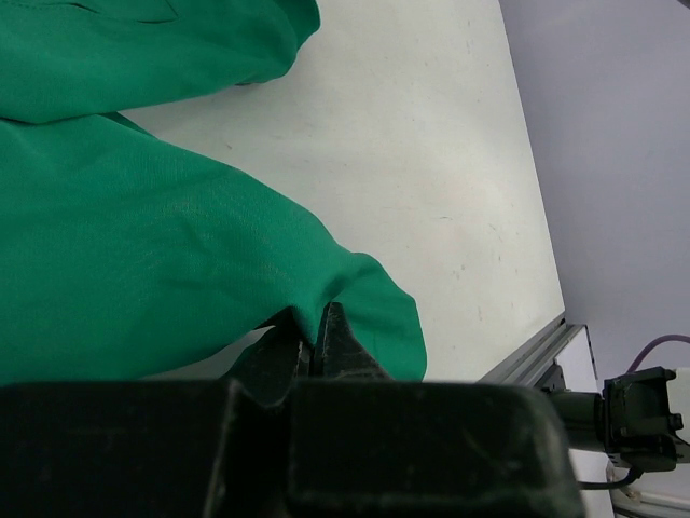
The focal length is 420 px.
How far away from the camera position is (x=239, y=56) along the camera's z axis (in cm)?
20.7

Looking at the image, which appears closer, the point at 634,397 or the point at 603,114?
the point at 634,397

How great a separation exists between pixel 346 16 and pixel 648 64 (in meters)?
0.54

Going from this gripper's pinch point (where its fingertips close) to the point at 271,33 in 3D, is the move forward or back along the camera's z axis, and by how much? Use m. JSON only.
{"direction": "forward", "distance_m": 0.066}

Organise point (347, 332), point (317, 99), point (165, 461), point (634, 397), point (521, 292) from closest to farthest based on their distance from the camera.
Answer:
point (165, 461)
point (347, 332)
point (317, 99)
point (634, 397)
point (521, 292)

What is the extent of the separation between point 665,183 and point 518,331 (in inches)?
14.09

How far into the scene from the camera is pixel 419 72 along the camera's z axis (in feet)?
1.33

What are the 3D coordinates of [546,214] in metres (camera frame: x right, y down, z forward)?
(0.358, -0.084, 0.720)

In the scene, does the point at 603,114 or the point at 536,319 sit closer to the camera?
the point at 536,319

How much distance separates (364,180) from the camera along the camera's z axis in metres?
0.31

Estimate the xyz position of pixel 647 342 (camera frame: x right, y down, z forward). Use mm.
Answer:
(490, 125, 660)

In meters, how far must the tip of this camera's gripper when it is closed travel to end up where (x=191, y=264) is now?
0.05

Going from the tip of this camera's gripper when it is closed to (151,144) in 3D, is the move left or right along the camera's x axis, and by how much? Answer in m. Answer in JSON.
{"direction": "left", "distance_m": 0.063}

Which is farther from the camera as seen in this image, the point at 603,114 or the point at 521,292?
the point at 603,114

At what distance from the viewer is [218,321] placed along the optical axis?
154mm

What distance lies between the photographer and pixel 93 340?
0.14 meters

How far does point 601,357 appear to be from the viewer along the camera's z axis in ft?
2.31

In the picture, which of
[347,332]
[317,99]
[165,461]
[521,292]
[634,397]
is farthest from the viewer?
[521,292]

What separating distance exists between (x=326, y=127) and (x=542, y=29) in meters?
0.60

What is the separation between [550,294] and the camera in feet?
2.03

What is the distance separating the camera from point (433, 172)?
1.294 ft

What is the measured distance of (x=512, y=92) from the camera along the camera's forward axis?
2.090 feet

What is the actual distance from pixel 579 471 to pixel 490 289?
1.470ft

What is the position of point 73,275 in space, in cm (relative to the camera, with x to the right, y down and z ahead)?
(-8.7, 0.4, 13.9)

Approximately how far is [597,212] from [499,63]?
285mm

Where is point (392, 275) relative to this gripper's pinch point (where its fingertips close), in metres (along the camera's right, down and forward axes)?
(0.047, -0.007, 0.166)

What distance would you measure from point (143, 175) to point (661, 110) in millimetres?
734
